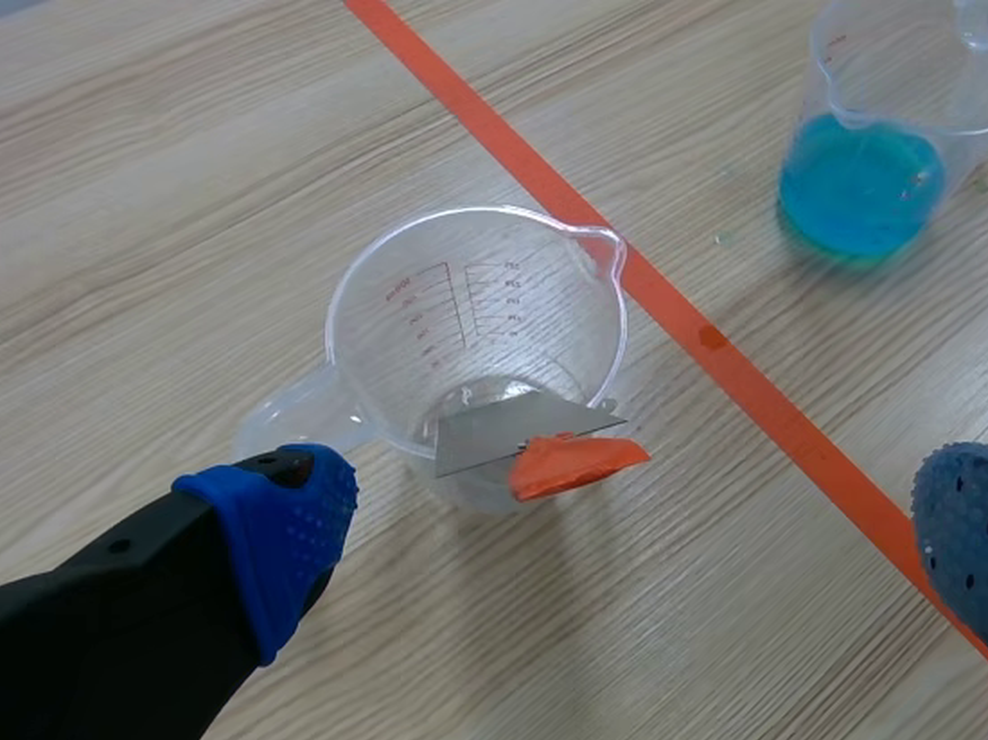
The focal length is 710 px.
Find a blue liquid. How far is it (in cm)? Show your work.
Location: (863, 189)
Endpoints: (783, 175), (939, 201)
Size in pixels = √((939 - 783)² + (201 - 175)²) = 158 px
Physical size ≈ 7.0 cm
Distance = focal length · physical size / size in pixels = 710 · 7.0 / 158 = 31.5 cm
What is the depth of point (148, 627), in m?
0.074
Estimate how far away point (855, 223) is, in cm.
32.6
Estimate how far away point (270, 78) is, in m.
0.388
